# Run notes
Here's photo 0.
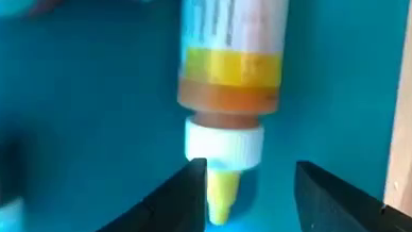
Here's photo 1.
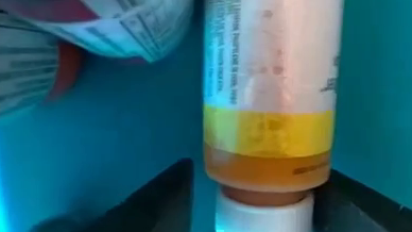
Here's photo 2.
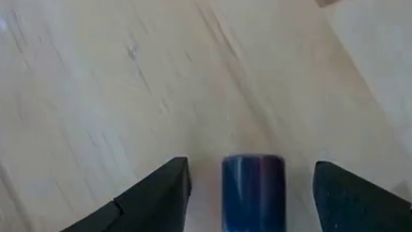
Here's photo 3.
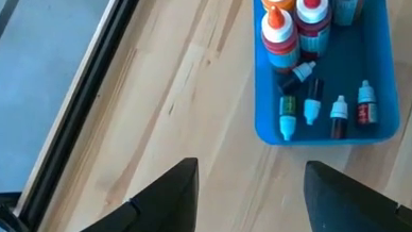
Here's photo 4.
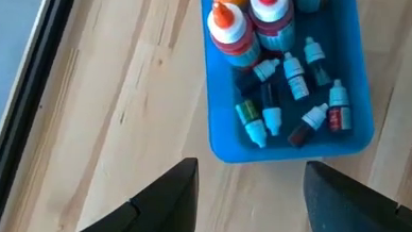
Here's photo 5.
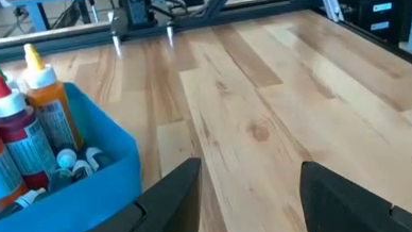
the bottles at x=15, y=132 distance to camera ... 0.300 m
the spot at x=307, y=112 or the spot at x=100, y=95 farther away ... the spot at x=100, y=95
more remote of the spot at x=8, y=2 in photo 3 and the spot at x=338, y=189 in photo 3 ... the spot at x=8, y=2 in photo 3
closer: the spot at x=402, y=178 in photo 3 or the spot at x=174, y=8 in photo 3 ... the spot at x=402, y=178 in photo 3
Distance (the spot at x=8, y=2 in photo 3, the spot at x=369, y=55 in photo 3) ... 1.879 m
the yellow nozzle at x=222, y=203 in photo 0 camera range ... 0.111 m
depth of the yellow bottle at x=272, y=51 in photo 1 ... 0.074 m
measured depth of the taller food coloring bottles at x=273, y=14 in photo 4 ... 0.251 m
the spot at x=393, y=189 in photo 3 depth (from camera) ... 0.333 m
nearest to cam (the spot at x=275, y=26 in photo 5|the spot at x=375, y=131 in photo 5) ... the spot at x=375, y=131 in photo 5
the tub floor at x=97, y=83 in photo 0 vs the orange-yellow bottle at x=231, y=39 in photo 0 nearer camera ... the orange-yellow bottle
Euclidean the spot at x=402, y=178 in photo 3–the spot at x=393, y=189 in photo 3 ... 0.014 m
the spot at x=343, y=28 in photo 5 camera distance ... 0.564 m
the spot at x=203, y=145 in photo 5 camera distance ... 0.337 m
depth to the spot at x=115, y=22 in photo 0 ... 0.116 m
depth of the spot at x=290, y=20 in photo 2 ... 0.128 m
